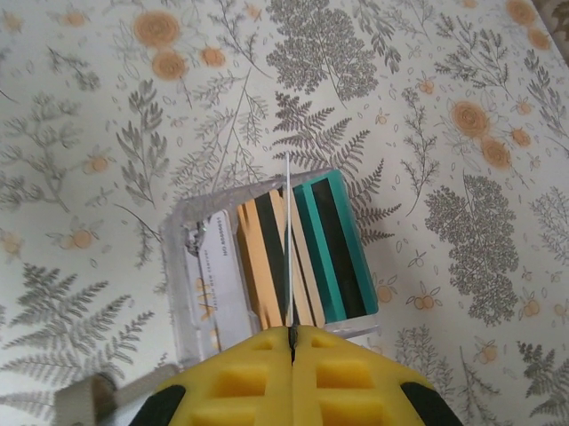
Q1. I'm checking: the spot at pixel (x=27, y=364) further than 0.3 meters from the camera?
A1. nope

